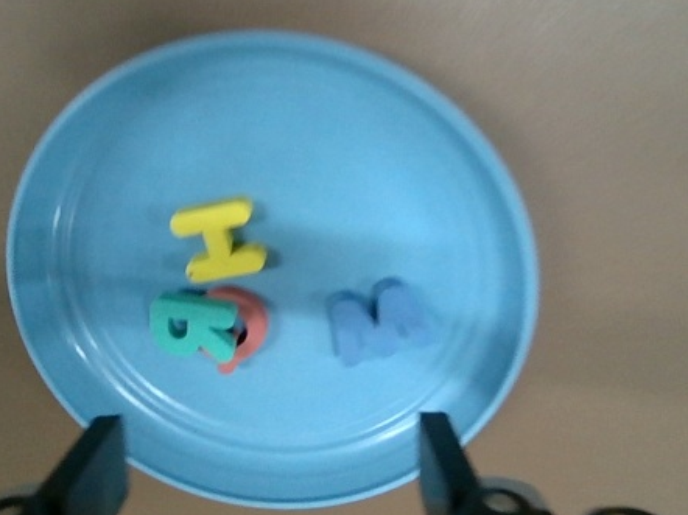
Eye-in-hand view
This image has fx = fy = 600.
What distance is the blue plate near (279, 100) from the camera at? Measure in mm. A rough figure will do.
212 mm.
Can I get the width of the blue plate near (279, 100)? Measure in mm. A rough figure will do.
196 mm.
